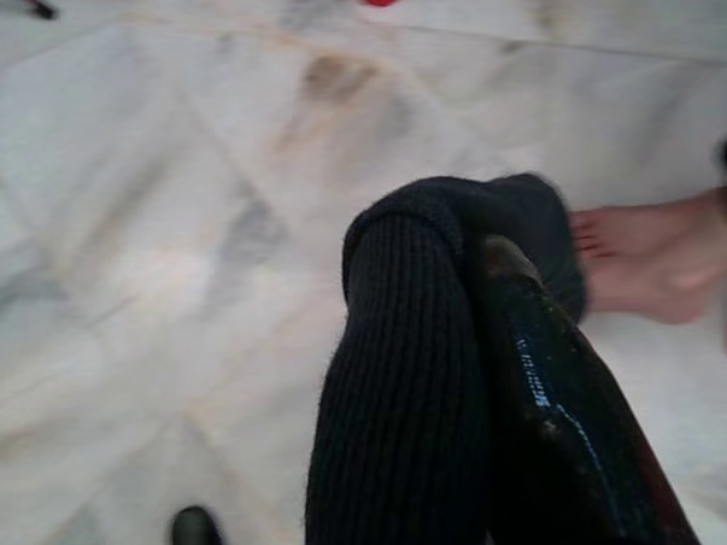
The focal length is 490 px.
1. Distance from the spot at <457, 5> to the spot at <216, 144>?
Options: 46.6 centimeters | 31.5 centimeters | 69.1 centimeters
46.6 centimeters
2. between the spot at <476, 39> and the spot at <520, 315> which is further from camera
Options: the spot at <476, 39> | the spot at <520, 315>
the spot at <476, 39>
3. Guess how far the spot at <475, 458> is from the lens.
Options: 5.7 centimeters | 3.2 centimeters
5.7 centimeters
4. Roughly how far is the spot at <476, 39> from the spot at <333, 101> in the actual scene?
Options: 26.3 centimeters | 45.2 centimeters
26.3 centimeters
5. Does the gap between the lens and the spot at <457, 5> exceed 200 centimeters?
Options: Yes | No
No
